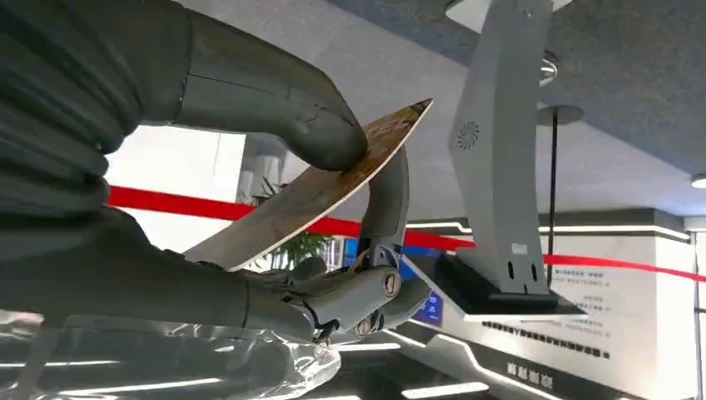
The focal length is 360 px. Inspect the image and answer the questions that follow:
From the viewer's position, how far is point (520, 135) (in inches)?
43.81

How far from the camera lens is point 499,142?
107.5cm

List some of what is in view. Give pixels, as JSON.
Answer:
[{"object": "card", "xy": [316, 193]}]

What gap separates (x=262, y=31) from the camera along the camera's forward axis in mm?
1573

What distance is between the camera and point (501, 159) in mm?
1073

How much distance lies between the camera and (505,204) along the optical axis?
1.06m

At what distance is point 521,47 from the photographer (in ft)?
3.63

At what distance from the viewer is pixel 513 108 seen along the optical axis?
3.620 ft
